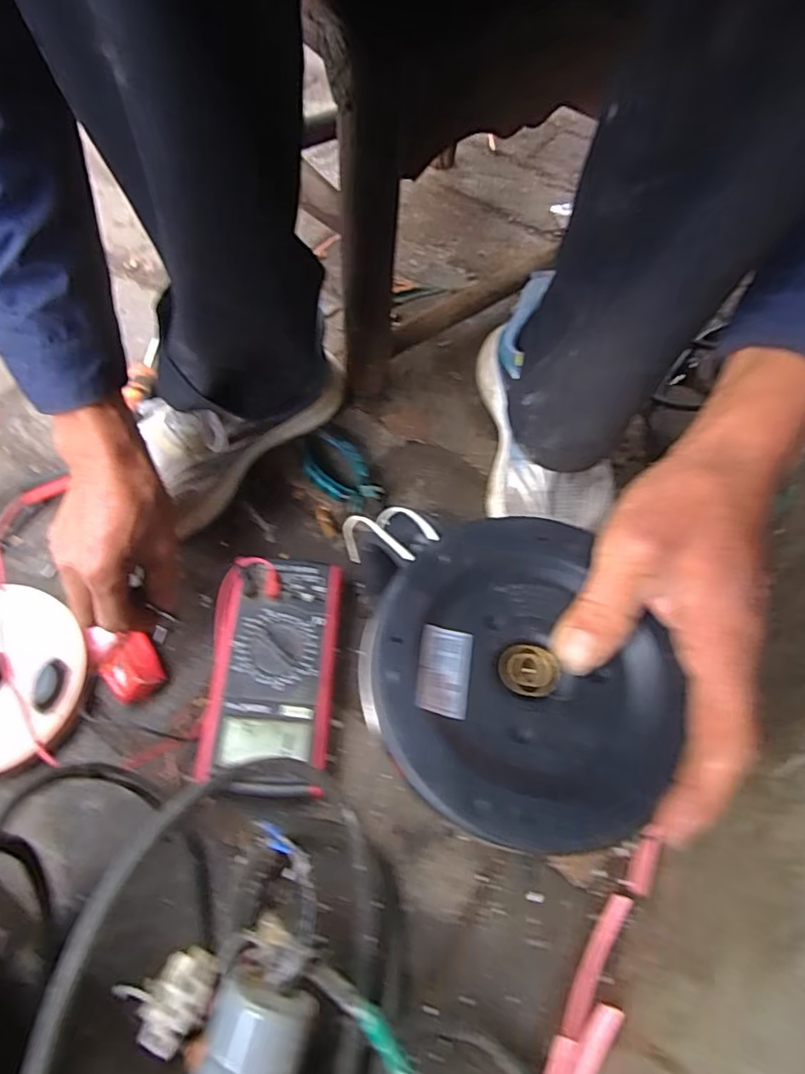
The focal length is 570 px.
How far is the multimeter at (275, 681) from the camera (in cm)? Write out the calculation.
Edges: (278, 559), (260, 760)
Real span ≈ 15.5 cm
Apparent span = √((278 − 260)² + (760 − 559)²) = 202 px
Depth = focal length × real span / apparent span = 570 × 15.5 / 202 = 43.7 cm
